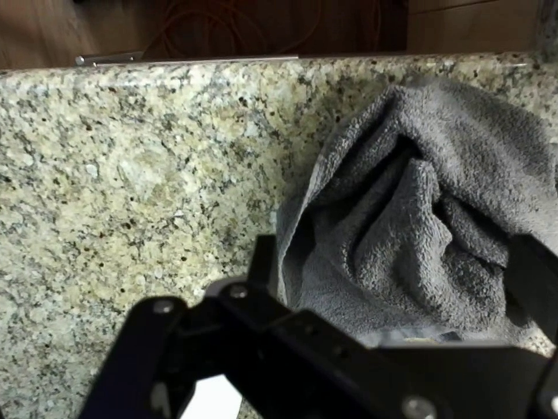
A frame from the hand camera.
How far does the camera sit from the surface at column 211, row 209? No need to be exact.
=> I'd say 0.40 m.
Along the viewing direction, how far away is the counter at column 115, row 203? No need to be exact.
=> That's 0.41 m.
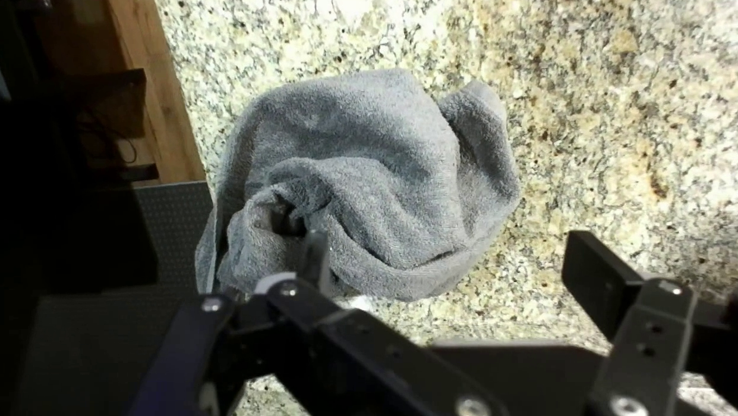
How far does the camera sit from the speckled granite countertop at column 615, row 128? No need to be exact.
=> I'd say 0.44 m.
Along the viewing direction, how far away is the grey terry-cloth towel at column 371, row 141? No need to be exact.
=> That's 0.42 m.
